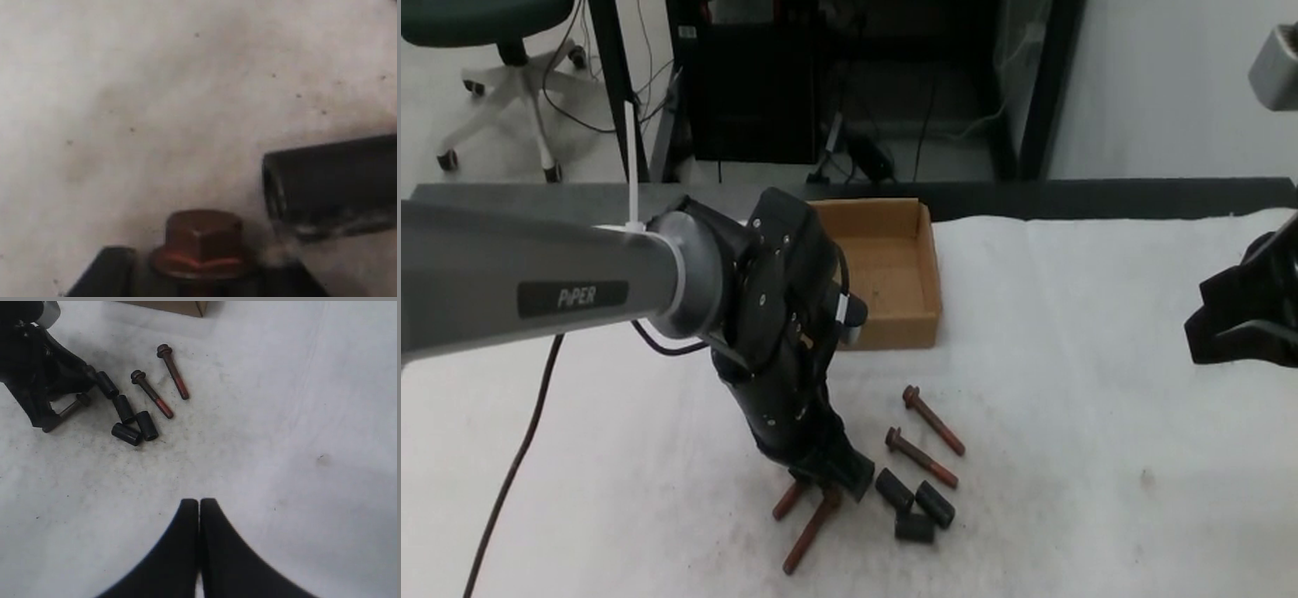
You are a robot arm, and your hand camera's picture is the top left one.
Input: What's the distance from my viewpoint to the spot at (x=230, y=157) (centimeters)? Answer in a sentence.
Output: The spot at (x=230, y=157) has a depth from the camera of 12.4 cm.
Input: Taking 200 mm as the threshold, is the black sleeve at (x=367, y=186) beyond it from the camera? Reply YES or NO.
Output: NO.
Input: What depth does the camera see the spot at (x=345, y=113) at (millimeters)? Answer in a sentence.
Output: The spot at (x=345, y=113) lies at roughly 125 mm from the camera.
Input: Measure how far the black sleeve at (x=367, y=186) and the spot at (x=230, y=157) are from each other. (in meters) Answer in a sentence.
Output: In the real scene, the black sleeve at (x=367, y=186) and the spot at (x=230, y=157) are separated by 0.027 m, point to point.
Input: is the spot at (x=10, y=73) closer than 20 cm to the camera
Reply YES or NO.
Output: YES.
